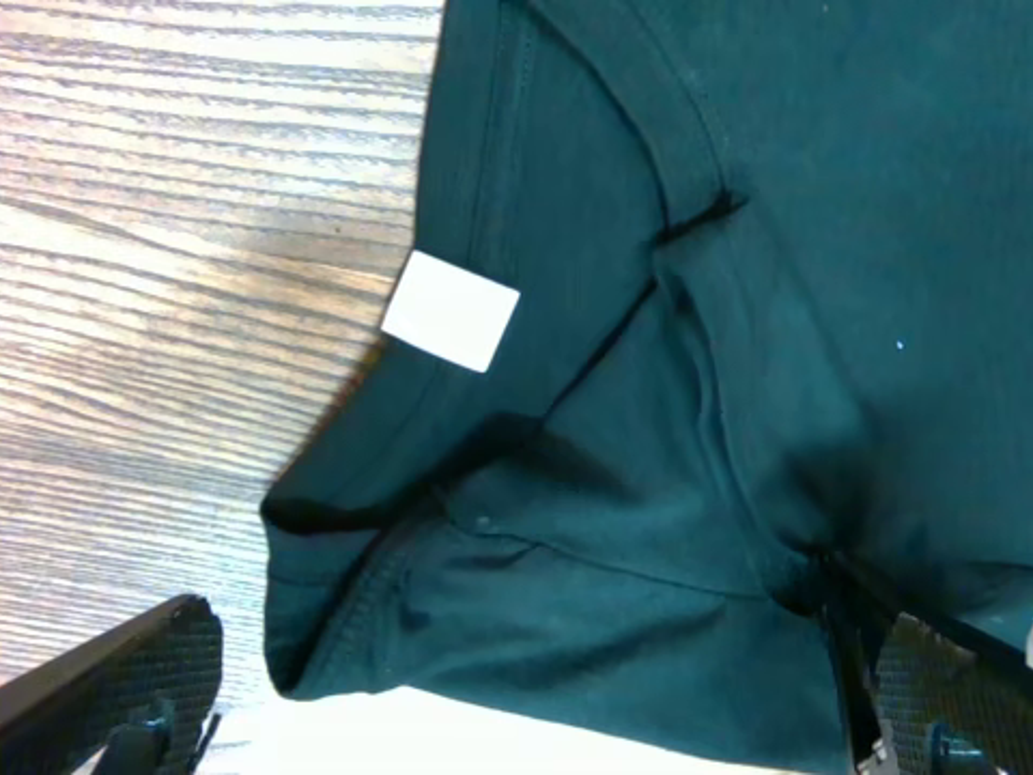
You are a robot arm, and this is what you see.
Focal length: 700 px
**Question:** If you pull the ribbed collar toward the centre of the photo, on which side of it are you, left or right?
**Answer:** left

**Question:** If the ribbed collar were pushed sideways toward the image's middle, would it go left or right?
**Answer:** left

